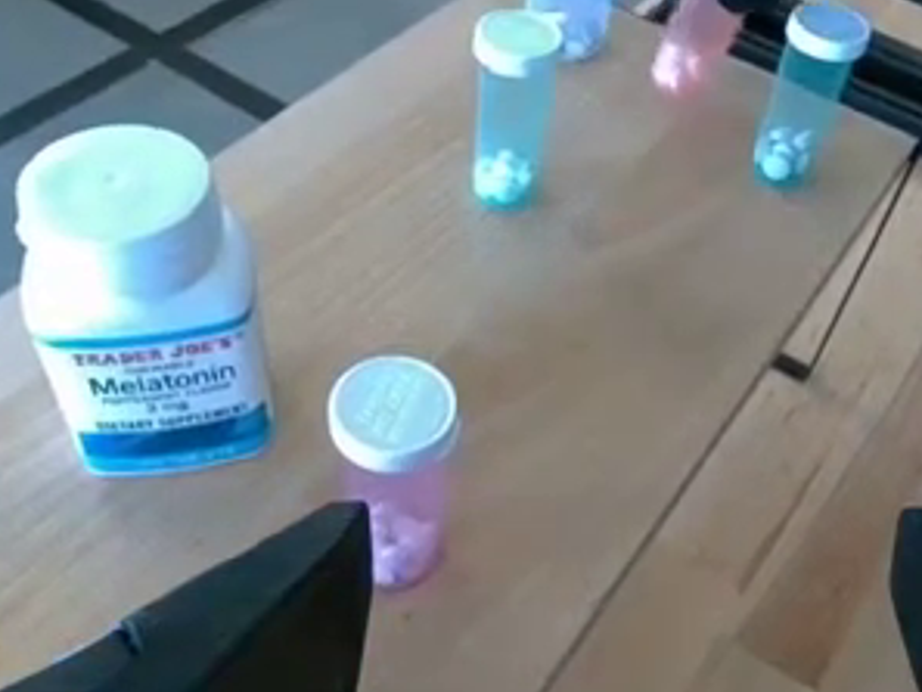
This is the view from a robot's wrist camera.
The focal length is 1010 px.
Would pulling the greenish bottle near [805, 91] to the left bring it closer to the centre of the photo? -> yes
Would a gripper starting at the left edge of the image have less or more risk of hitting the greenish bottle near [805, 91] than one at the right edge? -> less
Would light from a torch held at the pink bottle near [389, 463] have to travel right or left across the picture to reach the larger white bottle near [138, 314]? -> left
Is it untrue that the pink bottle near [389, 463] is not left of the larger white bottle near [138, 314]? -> no
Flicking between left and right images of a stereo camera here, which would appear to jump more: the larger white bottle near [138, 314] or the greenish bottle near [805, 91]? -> the larger white bottle
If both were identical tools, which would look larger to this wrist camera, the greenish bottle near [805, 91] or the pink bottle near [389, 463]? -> the pink bottle
